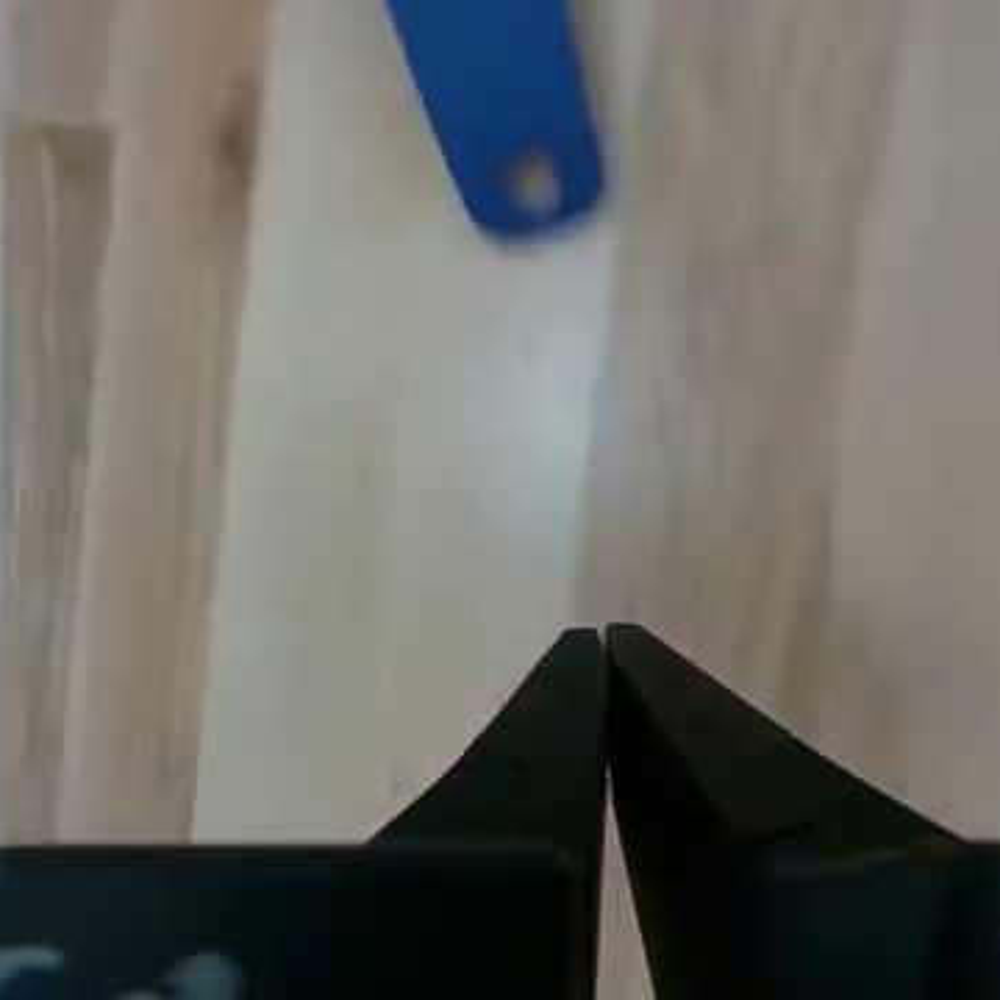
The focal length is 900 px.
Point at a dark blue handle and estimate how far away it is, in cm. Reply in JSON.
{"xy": [506, 126], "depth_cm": 17.0}
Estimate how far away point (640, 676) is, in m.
0.088
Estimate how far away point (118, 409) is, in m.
0.224
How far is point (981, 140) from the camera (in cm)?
15.1
